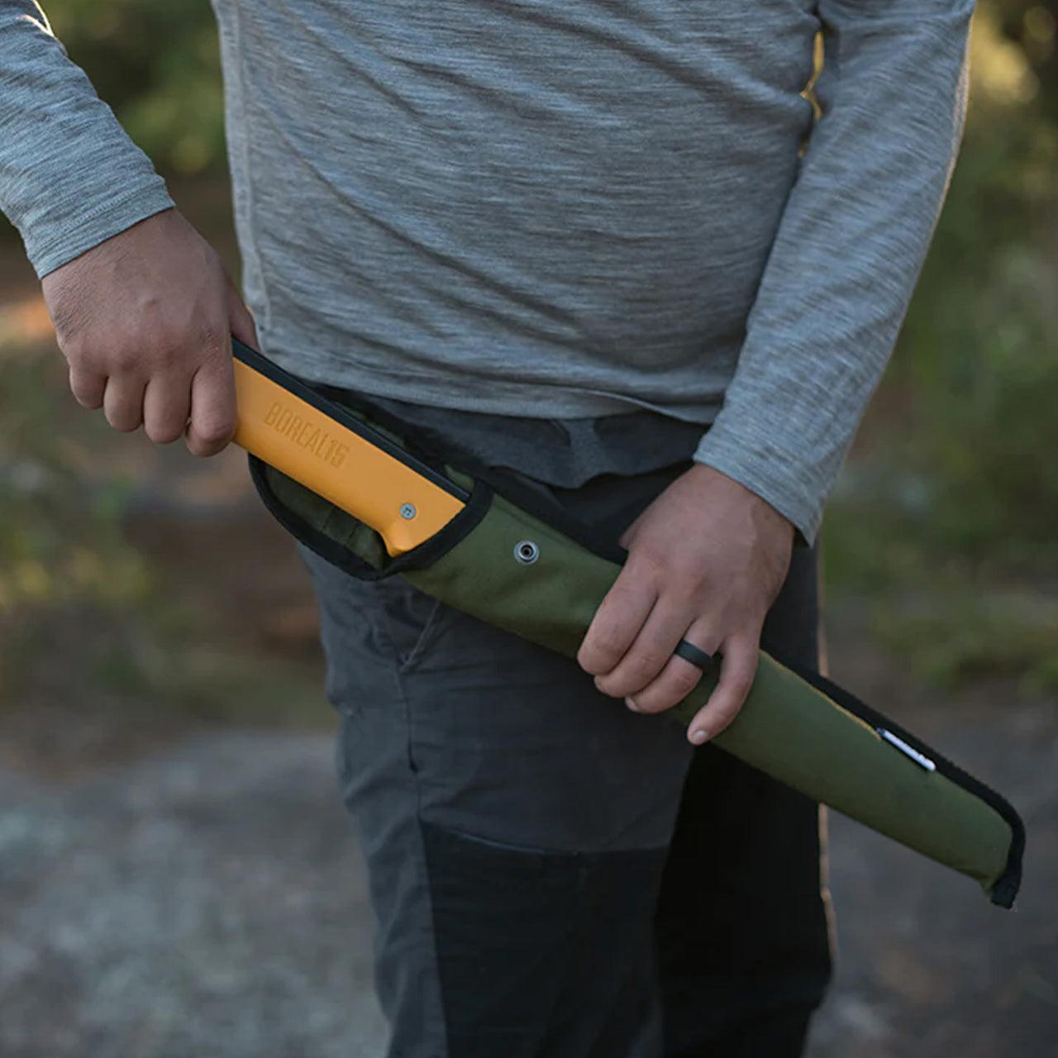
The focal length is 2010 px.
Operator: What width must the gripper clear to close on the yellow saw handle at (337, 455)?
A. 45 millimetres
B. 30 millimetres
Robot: A.
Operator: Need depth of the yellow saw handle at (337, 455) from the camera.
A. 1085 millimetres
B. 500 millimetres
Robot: A.
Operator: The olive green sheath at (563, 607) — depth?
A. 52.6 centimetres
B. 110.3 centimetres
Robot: B.
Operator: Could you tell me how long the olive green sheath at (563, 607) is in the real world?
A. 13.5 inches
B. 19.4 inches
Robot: B.
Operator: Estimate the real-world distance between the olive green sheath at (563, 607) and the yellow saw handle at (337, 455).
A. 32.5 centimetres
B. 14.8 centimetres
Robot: B.
